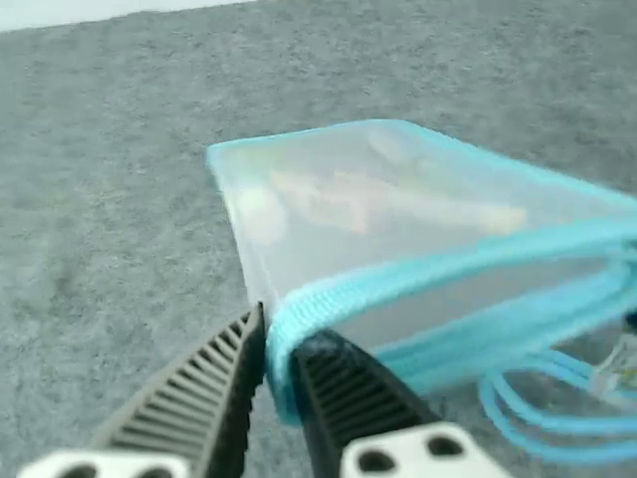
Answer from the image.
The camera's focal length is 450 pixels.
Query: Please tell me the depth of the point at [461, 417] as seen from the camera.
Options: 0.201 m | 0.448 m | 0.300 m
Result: 0.201 m
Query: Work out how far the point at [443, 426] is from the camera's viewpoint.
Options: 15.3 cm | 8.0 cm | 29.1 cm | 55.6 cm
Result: 8.0 cm
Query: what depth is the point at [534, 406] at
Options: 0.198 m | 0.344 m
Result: 0.198 m
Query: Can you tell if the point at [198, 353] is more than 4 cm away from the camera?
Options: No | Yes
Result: Yes
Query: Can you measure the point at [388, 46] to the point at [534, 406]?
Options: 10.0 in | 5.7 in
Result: 10.0 in
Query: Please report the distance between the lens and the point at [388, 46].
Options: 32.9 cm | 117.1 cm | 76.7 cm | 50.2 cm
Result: 32.9 cm
